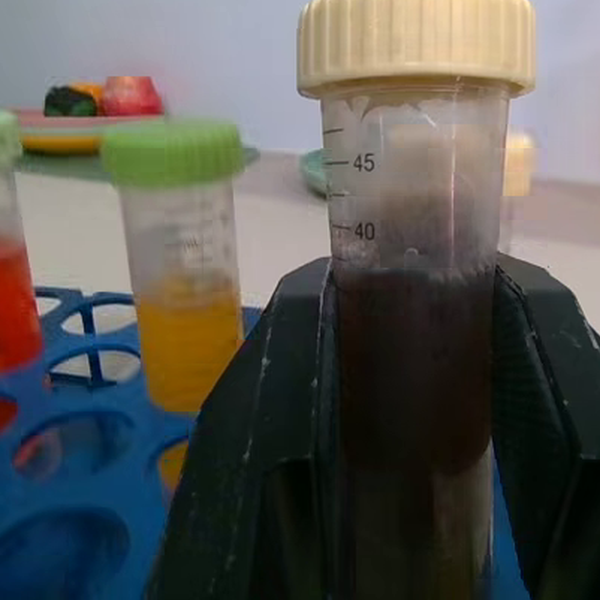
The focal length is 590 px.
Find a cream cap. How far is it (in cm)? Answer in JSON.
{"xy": [394, 27], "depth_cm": 6.9}
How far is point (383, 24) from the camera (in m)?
0.070
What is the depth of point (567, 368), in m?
0.064
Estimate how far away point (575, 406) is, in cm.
6.1
